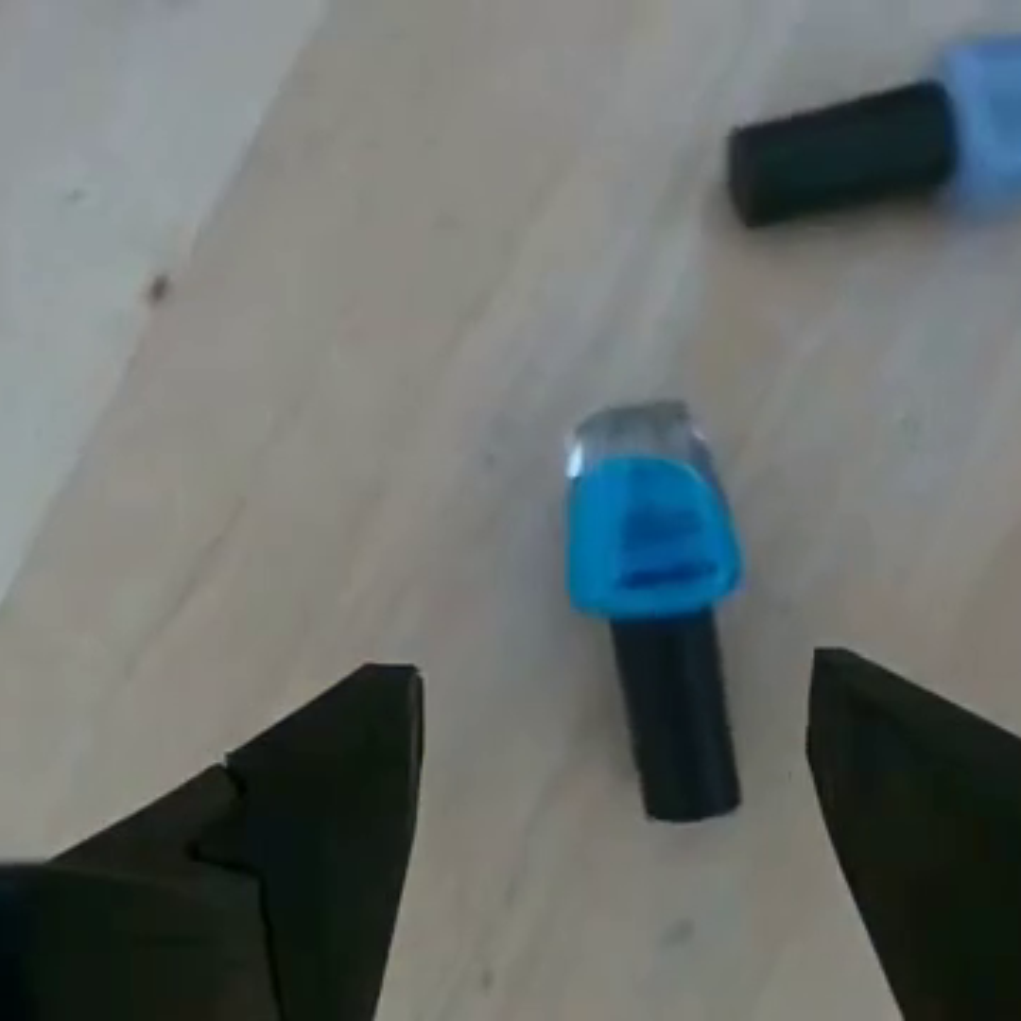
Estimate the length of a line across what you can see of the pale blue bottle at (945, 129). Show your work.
Real size ~ 2.2 cm
Opposite edges: (939, 57), (952, 201)
Size in pixels = sqrt((952 - 939)**2 + (201 - 57)**2) = 145 px
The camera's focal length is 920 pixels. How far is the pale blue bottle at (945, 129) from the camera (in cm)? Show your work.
Depth = focal length * real size / size in pixels = 920 * 2.2 / 145 = 14.0 cm
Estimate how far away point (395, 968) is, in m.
0.156
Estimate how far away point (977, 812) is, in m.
0.072
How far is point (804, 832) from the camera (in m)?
0.157
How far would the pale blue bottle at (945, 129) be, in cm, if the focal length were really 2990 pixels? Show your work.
Depth = focal length * real size / size in pixels = 2990 * 2.2 / 145 = 45.4 cm
